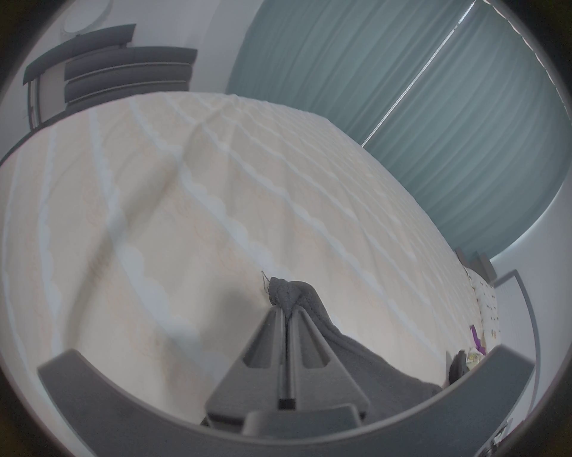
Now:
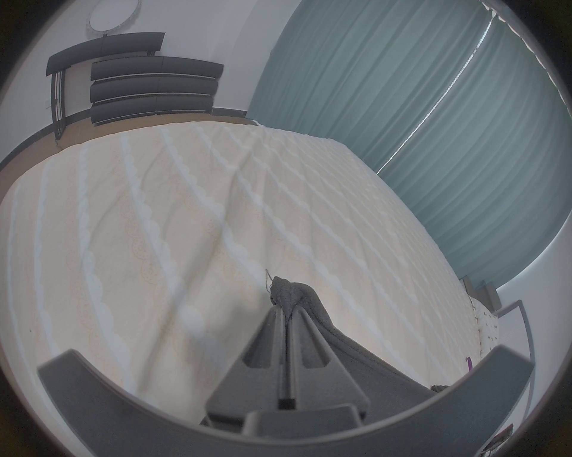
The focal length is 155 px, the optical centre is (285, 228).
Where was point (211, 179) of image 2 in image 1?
[173, 132]
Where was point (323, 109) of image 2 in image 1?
[303, 85]
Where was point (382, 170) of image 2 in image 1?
[367, 142]
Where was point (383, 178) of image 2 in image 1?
[369, 151]
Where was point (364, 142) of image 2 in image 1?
[347, 116]
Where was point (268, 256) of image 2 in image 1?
[233, 196]
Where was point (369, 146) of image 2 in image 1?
[352, 119]
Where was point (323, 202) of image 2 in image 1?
[302, 156]
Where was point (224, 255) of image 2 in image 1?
[177, 194]
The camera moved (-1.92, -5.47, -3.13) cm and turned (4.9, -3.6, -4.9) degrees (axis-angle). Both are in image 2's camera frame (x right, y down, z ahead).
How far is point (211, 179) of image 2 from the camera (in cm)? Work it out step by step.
In image 1: (173, 132)
Lens distortion: too large to triangulate
Depth by eye ≈ 21.1 cm
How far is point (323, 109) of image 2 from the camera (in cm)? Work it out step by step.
In image 1: (303, 85)
Lens distortion: too large to triangulate
Depth by eye ≈ 117.2 cm
